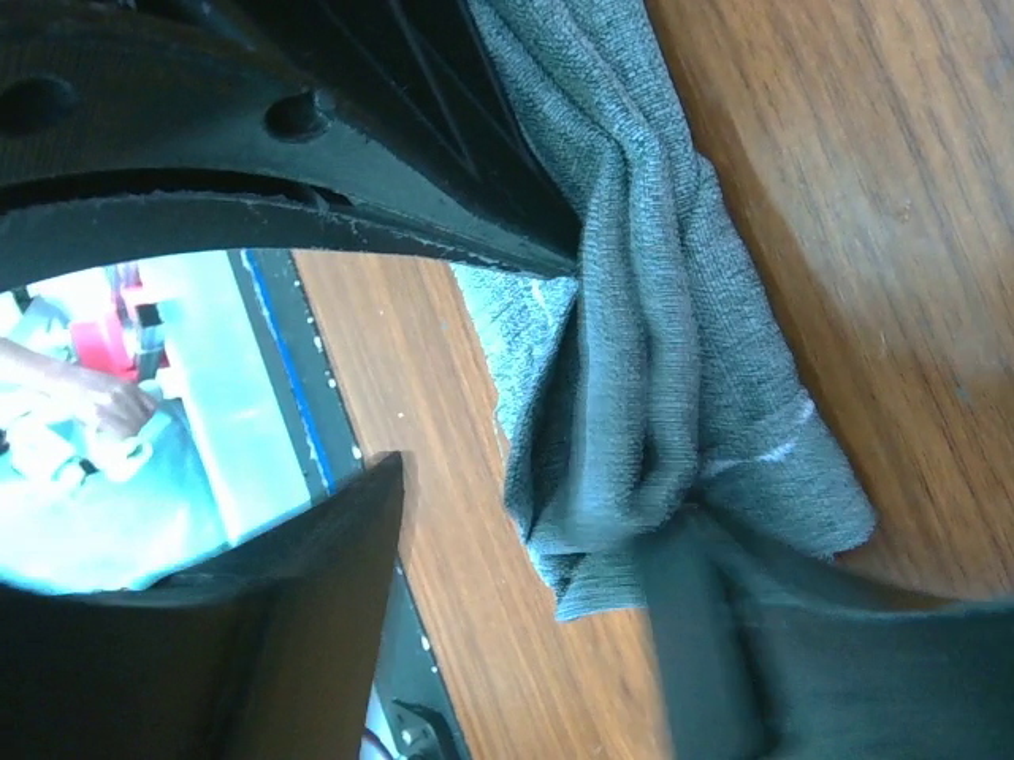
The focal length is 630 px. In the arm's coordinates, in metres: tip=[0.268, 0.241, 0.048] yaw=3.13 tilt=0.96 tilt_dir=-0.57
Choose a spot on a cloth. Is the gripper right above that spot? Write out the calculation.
Cloth: at (645, 379)
Spot straight below the gripper: (516, 463)
Gap right in the picture ~ 0.030 m
Gap up in the picture ~ 0.030 m
Picture right, in the arm's axes = (cos(yaw), sin(yaw)) = (cos(3.13), sin(3.13)) = (-1.000, 0.012)
Picture up, in the arm's axes = (-sin(yaw), cos(yaw)) = (-0.012, -1.000)
Move = gap right * picture right + gap up * picture up = 0.030 * (-1.000, 0.012) + 0.030 * (-0.012, -1.000) = (-0.030, -0.030) m
New position = tip + move = (0.268, 0.241) + (-0.030, -0.030) = (0.238, 0.211) m
Distance to move = sqrt((-0.030)**2 + (-0.030)**2) = 0.042 m
Lined up (within 0.02 m)? 0.042 >= 0.02, so no
